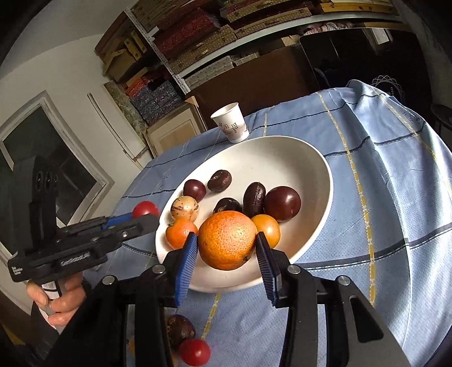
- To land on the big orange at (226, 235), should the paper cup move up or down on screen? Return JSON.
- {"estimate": "down"}
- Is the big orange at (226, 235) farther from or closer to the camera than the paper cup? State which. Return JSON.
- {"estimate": "closer"}
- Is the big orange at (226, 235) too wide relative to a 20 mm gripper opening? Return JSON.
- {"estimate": true}
